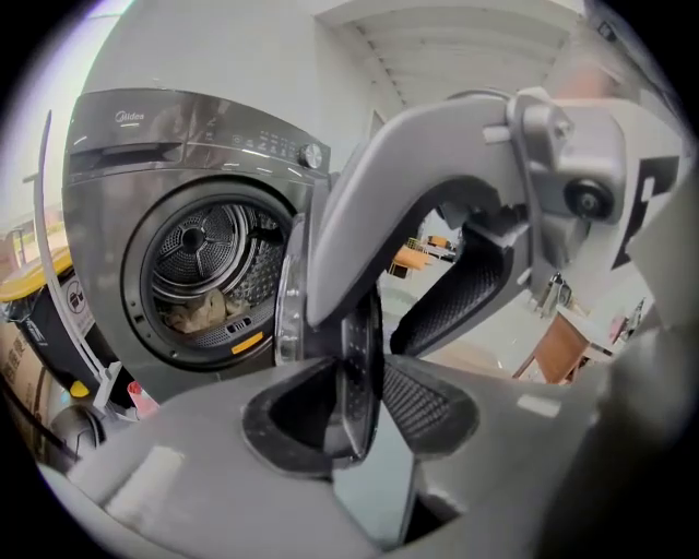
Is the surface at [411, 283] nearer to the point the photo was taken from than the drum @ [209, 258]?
nope
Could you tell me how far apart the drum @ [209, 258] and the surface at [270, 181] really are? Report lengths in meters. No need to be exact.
It's about 0.56 m.
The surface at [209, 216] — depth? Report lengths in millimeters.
528 mm.
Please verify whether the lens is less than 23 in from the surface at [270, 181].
yep
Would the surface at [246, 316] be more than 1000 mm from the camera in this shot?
nope
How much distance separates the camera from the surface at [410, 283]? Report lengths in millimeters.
Its depth is about 2645 mm.
